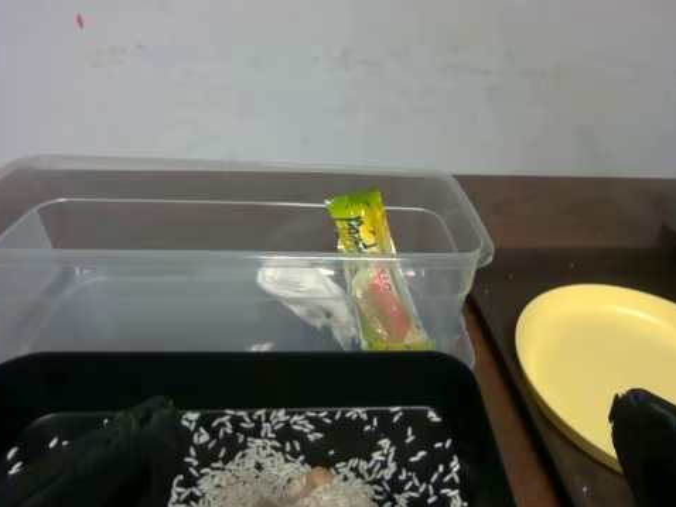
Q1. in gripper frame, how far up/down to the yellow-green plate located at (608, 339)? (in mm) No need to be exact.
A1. down 149

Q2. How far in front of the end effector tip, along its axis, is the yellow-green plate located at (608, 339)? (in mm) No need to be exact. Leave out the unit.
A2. 227

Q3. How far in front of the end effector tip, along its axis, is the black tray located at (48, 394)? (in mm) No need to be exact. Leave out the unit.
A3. 125

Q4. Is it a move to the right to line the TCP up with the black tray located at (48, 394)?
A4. No.

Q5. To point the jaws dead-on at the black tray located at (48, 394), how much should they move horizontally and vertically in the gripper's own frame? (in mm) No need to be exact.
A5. left 195 and down 113

